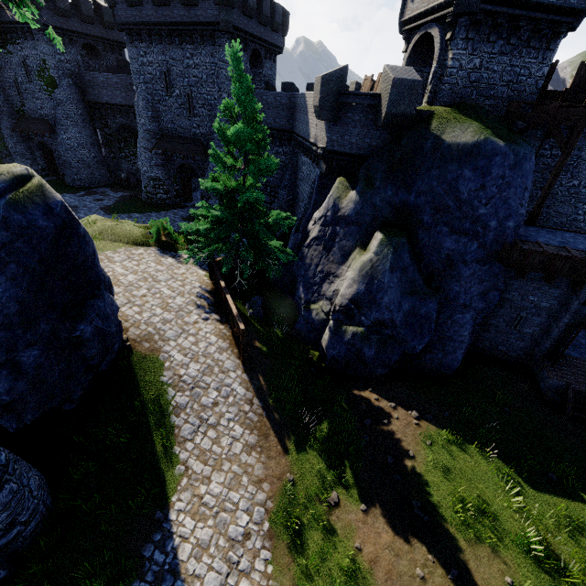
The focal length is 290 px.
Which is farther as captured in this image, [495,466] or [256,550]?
[495,466]

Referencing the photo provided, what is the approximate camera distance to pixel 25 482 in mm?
7594

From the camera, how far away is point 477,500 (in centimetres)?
930

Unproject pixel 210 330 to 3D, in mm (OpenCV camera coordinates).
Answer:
(-3666, 1681, 12961)

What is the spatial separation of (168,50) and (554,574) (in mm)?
36145

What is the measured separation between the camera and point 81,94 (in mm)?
31969

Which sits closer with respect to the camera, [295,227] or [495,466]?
[495,466]

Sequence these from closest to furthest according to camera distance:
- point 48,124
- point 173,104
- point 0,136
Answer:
point 173,104 < point 48,124 < point 0,136

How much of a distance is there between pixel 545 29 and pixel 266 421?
19.8 metres

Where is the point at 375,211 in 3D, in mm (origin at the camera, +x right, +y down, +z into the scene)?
(3780, -3739, 13367)

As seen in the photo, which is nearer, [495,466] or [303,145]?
[495,466]

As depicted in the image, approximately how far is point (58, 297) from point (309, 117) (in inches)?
689

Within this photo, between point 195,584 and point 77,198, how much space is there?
34.8 metres

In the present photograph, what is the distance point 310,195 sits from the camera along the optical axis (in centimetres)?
1867

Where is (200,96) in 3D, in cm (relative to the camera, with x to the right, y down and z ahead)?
(-789, -1668, 2489)

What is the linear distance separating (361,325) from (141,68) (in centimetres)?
2934

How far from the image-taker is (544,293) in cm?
1274

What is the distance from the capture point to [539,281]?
12.6m

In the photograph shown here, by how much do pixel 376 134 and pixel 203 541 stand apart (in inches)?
656

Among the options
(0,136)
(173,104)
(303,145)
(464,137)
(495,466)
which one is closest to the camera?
(495,466)

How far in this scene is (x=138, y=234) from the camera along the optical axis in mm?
17500

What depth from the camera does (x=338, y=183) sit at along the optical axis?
577 inches

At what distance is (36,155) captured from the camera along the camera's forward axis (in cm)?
3497
